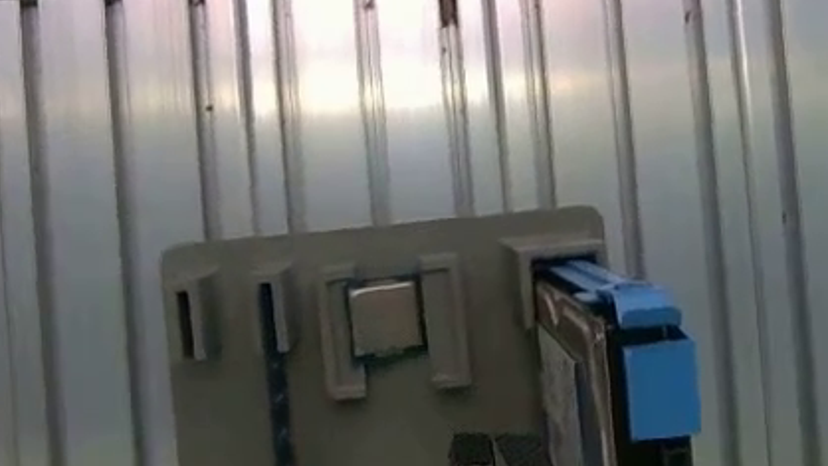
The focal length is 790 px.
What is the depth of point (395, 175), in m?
0.375
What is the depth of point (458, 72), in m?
0.383
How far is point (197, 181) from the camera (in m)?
0.372
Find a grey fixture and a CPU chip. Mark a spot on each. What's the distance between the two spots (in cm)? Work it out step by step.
Grey fixture: pixel (379, 461), depth ≈ 36.2 cm
CPU chip: pixel (391, 318), depth ≈ 35.6 cm
Offset across the image ≈ 6.8 cm
Depth offset = 36.2 − 35.6 = 0.6 cm
Straight-line distance = √(offset across the image² + depth offset²) = √(6.8² + 0.6²) = 6.8 cm
